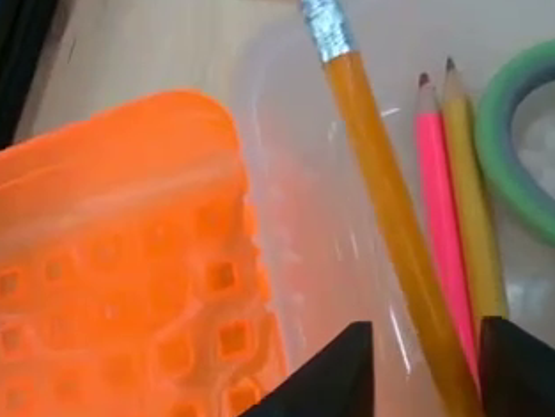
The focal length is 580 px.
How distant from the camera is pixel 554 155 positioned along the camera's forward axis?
0.412 feet

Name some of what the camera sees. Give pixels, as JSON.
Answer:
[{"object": "wooden pencil", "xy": [383, 215]}]

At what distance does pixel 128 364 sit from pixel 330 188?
7.0 centimetres

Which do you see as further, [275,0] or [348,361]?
[275,0]

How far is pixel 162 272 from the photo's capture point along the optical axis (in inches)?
6.23

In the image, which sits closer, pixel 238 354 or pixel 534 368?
pixel 534 368

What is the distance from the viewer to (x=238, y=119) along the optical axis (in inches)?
6.39

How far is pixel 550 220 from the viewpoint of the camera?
0.11 meters

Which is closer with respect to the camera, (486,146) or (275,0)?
(486,146)

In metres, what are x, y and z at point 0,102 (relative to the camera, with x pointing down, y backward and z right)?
(-0.035, -0.210, -0.090)

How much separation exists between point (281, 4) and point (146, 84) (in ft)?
0.16

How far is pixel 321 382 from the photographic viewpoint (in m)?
0.08

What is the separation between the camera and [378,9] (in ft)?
0.52

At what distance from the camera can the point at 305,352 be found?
136 millimetres

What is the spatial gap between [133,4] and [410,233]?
0.462ft

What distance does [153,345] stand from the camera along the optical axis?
15.5 centimetres

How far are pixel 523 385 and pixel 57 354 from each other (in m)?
0.13

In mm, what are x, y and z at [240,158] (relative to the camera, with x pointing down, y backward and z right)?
(-13, -156, -9)
